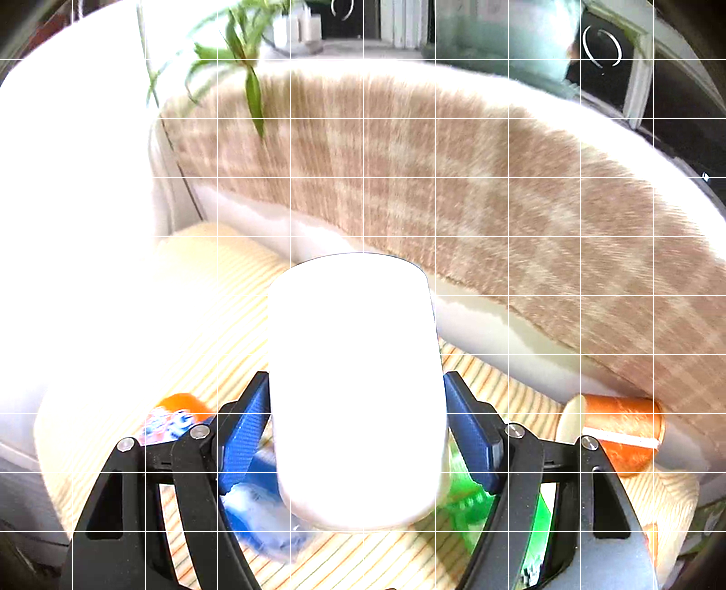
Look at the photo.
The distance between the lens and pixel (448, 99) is 0.10 meters.
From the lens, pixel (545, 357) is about 0.17 meters away.
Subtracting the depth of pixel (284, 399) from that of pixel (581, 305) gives 0.03 meters.
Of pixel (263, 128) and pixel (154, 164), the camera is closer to pixel (263, 128).
